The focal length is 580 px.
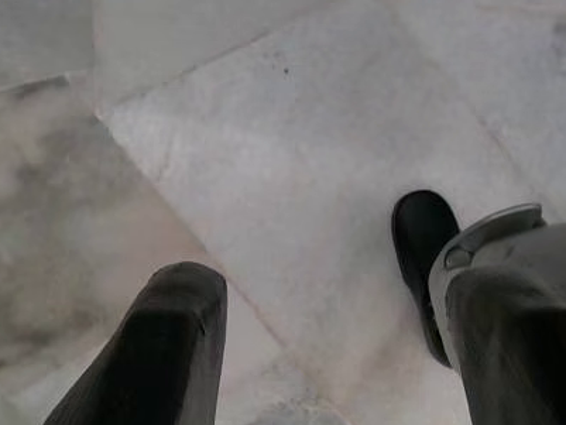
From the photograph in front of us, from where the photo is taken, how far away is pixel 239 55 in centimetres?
63.7

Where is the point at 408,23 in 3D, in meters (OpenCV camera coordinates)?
(0.133, -0.199, 0.617)

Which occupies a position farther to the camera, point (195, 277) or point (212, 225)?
point (212, 225)

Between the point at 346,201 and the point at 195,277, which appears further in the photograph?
the point at 346,201

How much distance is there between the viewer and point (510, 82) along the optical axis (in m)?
0.61

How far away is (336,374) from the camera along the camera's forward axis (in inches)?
25.00

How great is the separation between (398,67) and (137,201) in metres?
0.32

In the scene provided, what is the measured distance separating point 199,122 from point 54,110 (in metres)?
0.17

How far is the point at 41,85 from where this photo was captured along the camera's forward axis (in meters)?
0.67

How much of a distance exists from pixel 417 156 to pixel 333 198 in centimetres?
10.0

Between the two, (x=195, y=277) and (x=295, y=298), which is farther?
(x=295, y=298)

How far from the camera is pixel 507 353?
7.4 centimetres

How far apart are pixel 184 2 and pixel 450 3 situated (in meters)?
0.28

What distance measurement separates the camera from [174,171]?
65.1cm

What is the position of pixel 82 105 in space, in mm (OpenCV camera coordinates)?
(-224, -119, 661)

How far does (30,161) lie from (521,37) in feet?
1.83

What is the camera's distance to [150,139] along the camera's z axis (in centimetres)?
65.3

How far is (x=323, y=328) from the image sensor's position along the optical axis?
2.085 feet

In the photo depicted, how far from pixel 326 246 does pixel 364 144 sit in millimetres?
118

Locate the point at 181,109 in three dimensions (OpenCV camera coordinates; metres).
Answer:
(-0.111, -0.113, 0.647)

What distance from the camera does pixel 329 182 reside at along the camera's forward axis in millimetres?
631
